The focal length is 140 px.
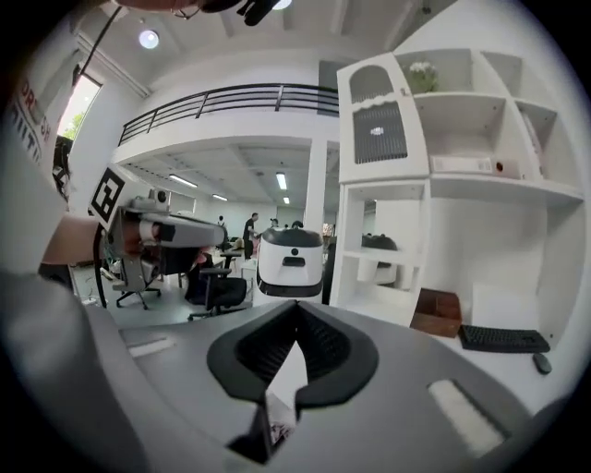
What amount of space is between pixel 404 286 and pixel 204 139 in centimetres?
320.6

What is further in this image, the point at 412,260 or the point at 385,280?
the point at 385,280

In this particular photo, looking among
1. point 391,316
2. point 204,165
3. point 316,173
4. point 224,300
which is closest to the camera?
point 391,316

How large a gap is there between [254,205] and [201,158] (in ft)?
6.538

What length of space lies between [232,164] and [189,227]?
11.836 feet

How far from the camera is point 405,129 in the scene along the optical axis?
31.6 centimetres

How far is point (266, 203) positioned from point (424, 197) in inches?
164.95

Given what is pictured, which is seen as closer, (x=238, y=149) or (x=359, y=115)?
(x=359, y=115)

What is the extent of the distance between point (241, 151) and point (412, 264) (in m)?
3.150

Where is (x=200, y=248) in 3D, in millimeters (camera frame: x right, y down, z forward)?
(-125, 20, 160)

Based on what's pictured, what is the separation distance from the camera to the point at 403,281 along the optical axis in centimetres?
109.4

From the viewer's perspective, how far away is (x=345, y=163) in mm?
464

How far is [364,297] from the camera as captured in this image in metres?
0.606

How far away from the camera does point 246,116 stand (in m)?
1.649

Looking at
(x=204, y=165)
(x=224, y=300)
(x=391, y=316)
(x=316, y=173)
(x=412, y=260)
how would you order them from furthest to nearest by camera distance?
(x=204, y=165) > (x=316, y=173) > (x=224, y=300) > (x=391, y=316) > (x=412, y=260)

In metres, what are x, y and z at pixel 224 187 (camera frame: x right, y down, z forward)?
(-2.265, -1.468, 3.984)

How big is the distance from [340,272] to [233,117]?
98.12 inches

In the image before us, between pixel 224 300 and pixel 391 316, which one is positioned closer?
pixel 391 316

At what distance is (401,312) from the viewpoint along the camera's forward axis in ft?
1.453

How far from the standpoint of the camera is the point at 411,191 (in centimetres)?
39.2

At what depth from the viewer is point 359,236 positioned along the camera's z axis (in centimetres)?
59.8

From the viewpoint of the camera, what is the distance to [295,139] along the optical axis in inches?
68.68

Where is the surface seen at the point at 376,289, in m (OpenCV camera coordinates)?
(0.390, 0.275, 0.606)
